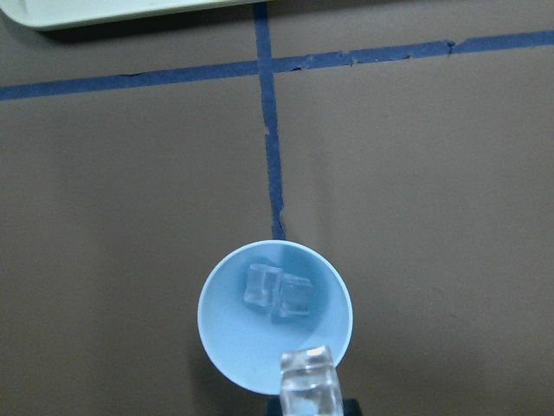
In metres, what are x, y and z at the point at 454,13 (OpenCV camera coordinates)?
(0.119, -0.130, 0.269)

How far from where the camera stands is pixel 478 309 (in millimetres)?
273

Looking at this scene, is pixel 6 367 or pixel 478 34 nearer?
pixel 478 34

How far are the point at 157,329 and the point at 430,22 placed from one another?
28.4 cm

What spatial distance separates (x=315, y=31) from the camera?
0.900 feet

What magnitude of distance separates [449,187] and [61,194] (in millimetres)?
273

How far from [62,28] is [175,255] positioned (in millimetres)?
176

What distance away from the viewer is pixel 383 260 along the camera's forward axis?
0.276 metres

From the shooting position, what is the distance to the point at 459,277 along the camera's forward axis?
27.3cm

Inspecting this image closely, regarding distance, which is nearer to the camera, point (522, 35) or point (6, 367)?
point (522, 35)

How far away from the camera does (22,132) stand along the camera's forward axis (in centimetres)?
28.7

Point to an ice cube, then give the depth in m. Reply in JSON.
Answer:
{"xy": [309, 381], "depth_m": 0.151}

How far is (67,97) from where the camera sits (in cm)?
28.5

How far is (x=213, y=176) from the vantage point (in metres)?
0.281

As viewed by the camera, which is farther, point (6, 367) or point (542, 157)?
point (6, 367)

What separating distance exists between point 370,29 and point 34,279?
0.296m

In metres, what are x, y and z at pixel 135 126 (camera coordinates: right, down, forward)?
(-0.101, -0.056, 0.283)

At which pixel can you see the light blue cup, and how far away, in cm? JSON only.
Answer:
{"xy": [227, 342], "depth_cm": 22.1}

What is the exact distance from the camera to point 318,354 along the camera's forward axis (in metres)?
0.163
